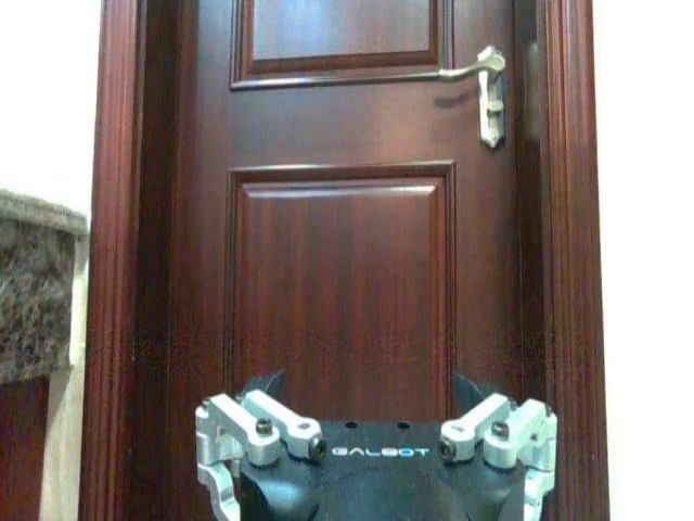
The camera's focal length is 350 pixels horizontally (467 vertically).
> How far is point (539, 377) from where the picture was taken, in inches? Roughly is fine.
21 in from the camera.
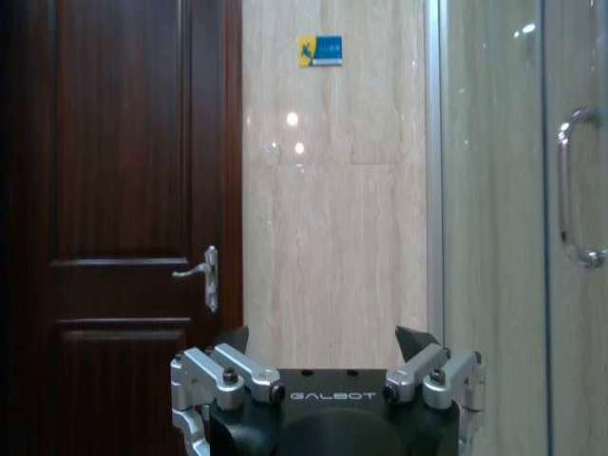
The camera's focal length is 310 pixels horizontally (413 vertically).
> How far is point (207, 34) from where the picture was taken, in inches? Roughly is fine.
37 in from the camera.
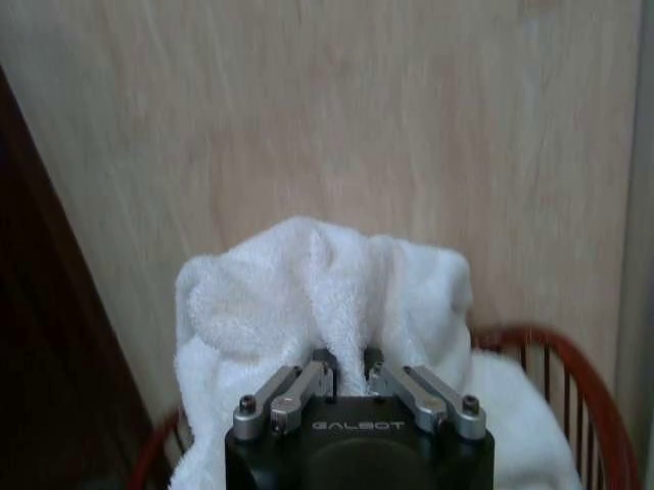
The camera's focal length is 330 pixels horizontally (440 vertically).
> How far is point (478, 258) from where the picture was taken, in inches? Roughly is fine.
11 in from the camera.
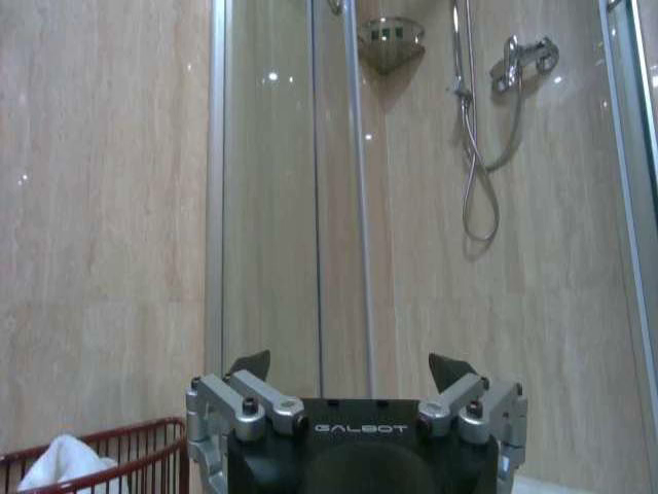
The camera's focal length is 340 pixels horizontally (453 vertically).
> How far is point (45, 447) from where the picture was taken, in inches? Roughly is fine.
23 in from the camera.
